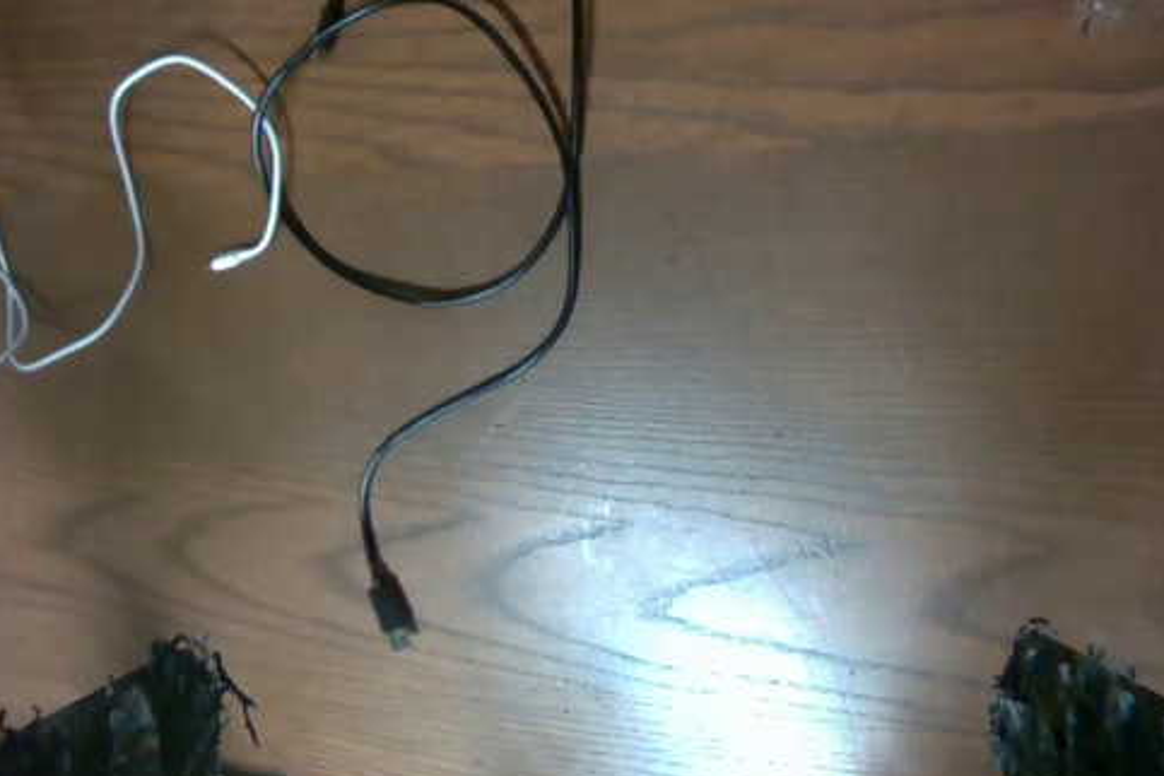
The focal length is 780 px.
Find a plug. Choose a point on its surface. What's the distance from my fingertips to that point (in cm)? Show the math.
Where the fingertips would meet: at (586, 717), depth: about 9.5 cm
Plug: at (389, 601), depth: about 44.9 cm
Ahead = object depth - fingertip depth = 44.9 - 9.5 = 35.4 cm
Right of the fingertips: about -11.4 cm
Down from the fingertips: about 6.3 cm
Straight-line distance = sqrt(ahead^2 + right^2 + down^2) = sqrt(35.4^2 + (-11.4)^2 + 6.3^2) = 37.7 cm
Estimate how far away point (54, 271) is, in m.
0.46
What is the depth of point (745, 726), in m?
0.41
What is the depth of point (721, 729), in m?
0.41
